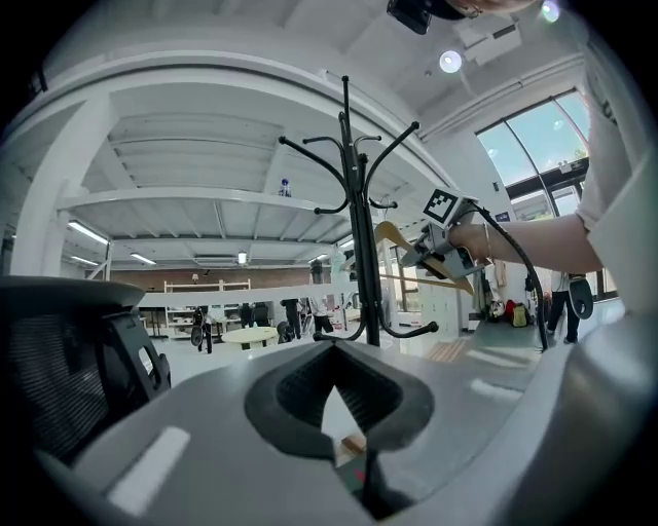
rack pixel - 359,225
